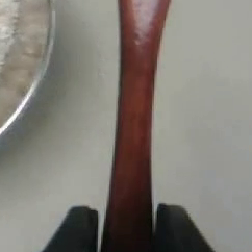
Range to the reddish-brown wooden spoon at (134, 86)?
That's 10.2 cm.
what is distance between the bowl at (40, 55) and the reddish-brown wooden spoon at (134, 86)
They're about 13.9 cm apart.
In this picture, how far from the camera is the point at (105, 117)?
Its depth is about 33.8 cm.
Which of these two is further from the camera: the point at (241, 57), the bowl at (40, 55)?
That's the point at (241, 57).
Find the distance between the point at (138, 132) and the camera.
I'd say 10.2 cm.
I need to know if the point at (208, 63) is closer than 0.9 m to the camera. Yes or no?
Yes
